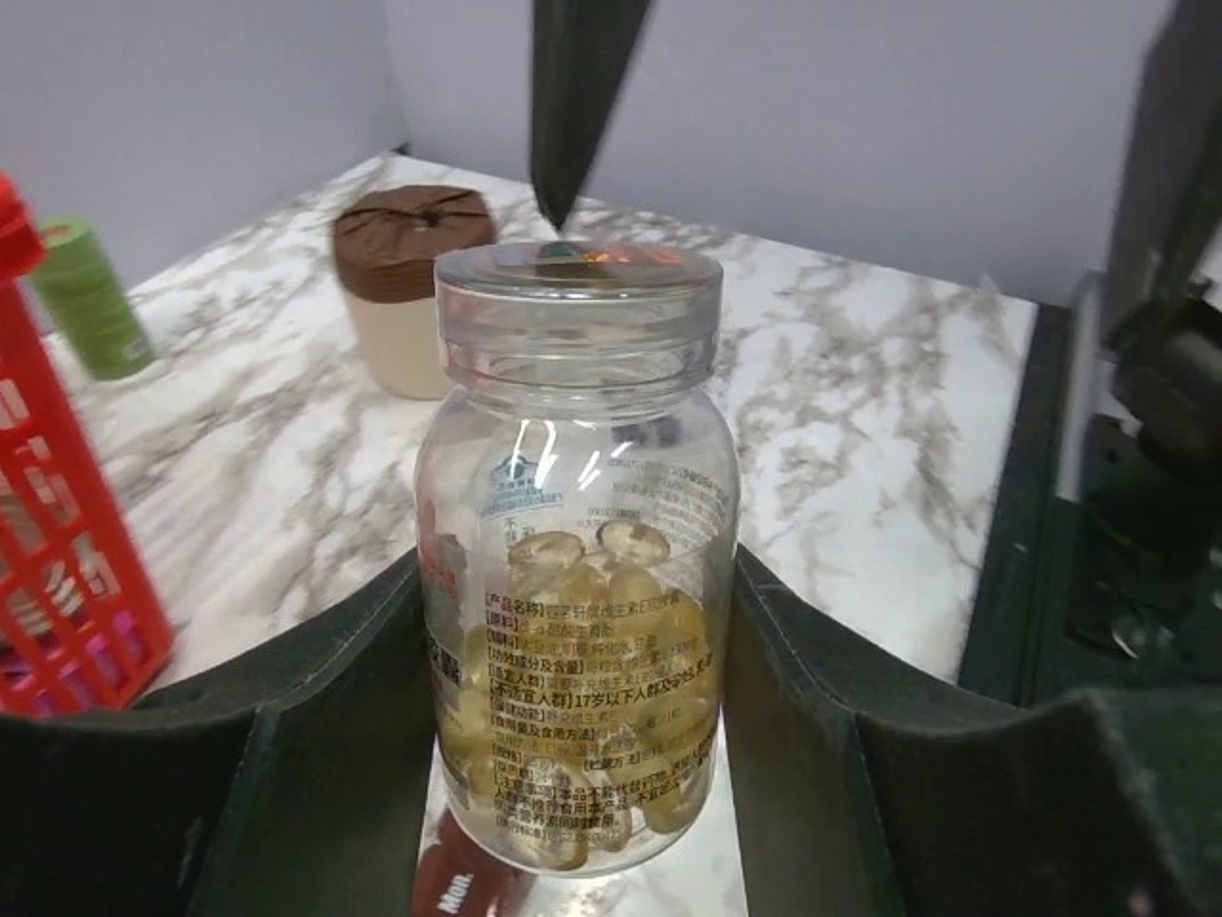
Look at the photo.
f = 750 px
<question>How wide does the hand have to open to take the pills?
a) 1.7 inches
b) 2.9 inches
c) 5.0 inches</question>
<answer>a) 1.7 inches</answer>
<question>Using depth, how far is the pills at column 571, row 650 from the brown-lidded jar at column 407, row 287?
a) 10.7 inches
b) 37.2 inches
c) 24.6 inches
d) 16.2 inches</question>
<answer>d) 16.2 inches</answer>
